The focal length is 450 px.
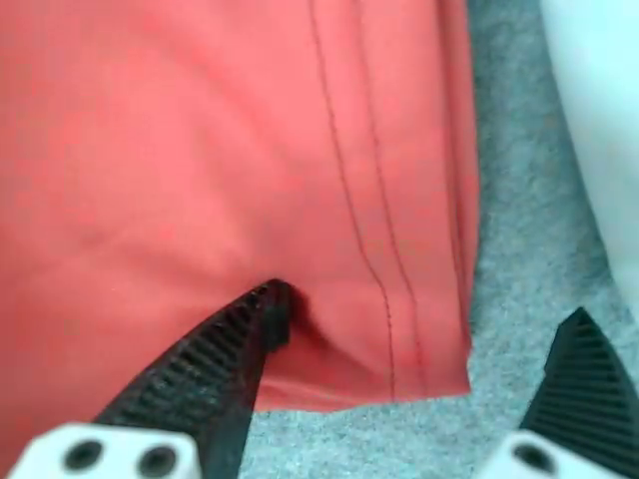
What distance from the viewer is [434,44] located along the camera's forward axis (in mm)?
86

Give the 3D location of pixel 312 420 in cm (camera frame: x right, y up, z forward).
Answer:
(-0.1, -5.8, 14.3)

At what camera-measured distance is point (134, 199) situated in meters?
0.115

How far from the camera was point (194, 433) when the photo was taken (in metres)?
0.080

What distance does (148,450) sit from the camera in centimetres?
7.3

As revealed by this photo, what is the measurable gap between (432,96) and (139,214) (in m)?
0.076

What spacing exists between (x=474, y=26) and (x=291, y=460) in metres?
0.139

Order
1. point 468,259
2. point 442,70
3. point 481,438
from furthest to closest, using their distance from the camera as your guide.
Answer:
point 481,438
point 468,259
point 442,70

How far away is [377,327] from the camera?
4.74 inches

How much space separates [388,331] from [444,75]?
0.065 m

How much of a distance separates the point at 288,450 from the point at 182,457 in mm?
88

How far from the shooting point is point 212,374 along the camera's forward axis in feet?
0.308

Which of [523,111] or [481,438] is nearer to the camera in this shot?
[523,111]

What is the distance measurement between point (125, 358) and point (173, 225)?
0.046 metres

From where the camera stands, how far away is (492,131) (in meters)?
0.097

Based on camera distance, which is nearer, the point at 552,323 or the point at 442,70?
the point at 442,70

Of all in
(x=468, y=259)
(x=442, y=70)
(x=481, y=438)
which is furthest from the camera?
(x=481, y=438)

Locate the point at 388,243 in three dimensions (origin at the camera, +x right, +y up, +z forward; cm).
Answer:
(1.8, -0.2, 10.8)

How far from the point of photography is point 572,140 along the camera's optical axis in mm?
95

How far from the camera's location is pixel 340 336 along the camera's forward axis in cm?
12.3

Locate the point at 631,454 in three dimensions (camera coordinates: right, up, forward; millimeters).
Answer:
(52, -36, 73)

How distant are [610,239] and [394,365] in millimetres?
61

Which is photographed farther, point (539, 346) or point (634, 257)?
point (539, 346)
